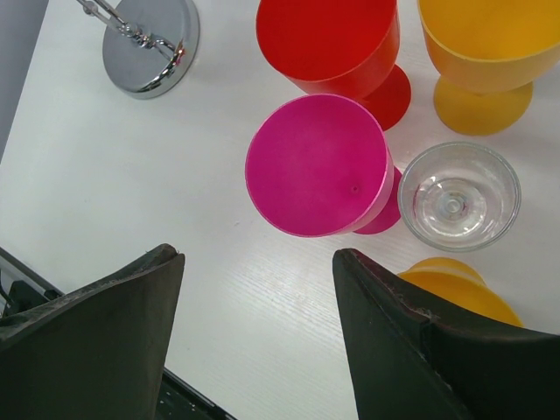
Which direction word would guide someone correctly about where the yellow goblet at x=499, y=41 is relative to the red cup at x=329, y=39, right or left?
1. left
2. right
2
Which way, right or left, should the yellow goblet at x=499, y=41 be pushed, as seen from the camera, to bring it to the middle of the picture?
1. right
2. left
2
